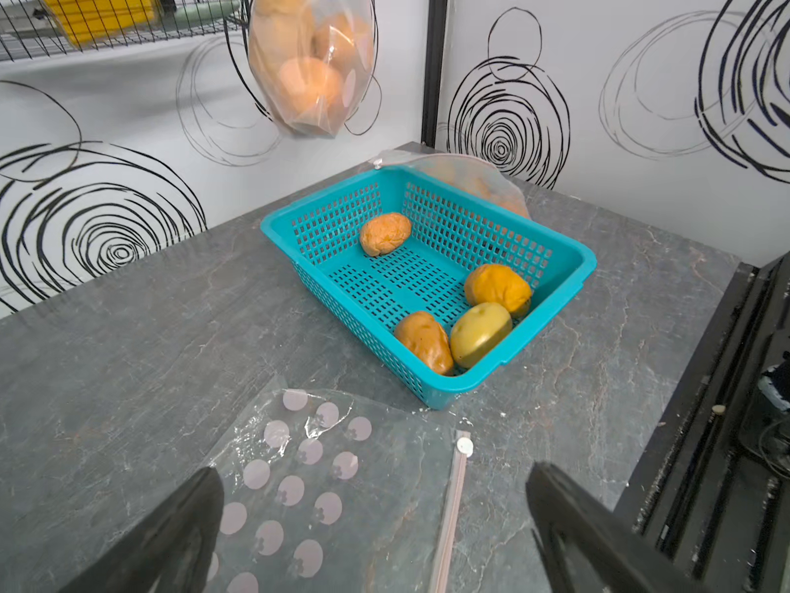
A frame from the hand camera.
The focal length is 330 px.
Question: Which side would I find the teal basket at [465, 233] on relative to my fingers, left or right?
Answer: Right, as far as I can tell.

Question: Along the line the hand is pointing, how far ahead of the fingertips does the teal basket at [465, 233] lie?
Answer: 0.415 m ahead.

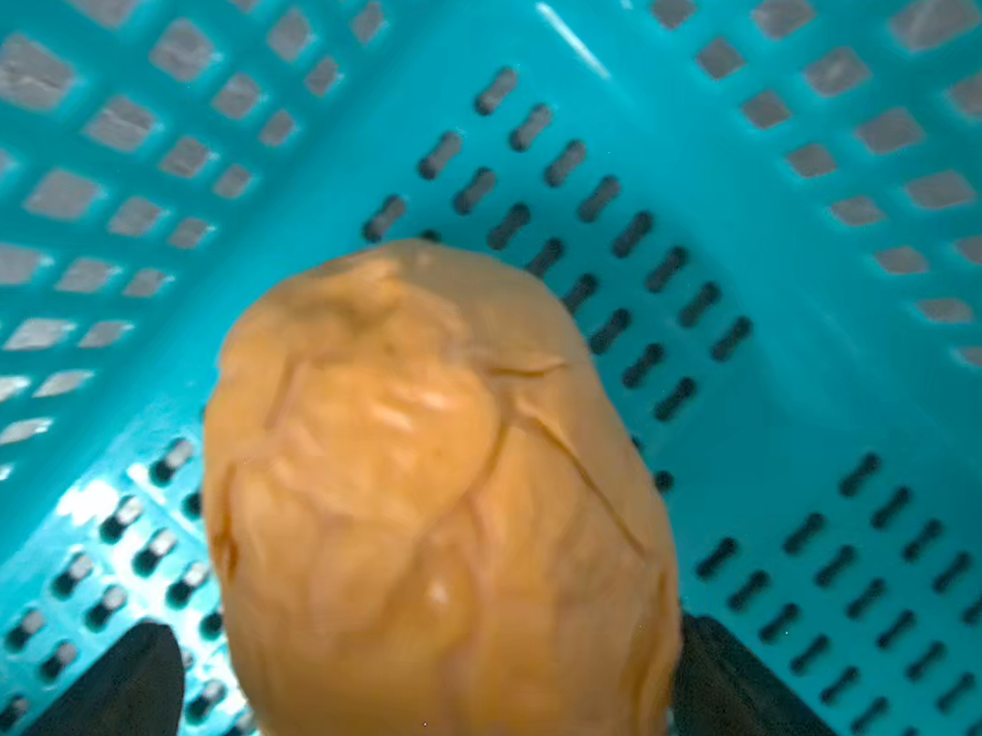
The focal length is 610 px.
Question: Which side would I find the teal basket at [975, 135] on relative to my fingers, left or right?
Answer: Right, as far as I can tell.

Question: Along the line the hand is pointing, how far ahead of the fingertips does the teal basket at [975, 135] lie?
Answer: 0.024 m ahead.

